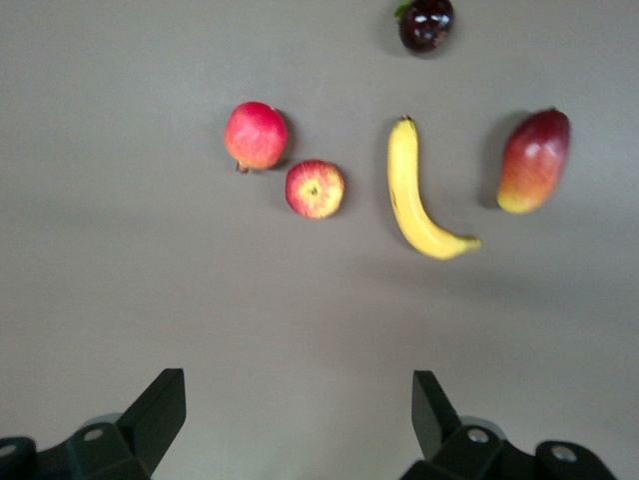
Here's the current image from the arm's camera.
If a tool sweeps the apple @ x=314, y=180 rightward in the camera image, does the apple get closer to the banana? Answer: Yes.
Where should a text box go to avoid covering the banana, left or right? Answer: Left.
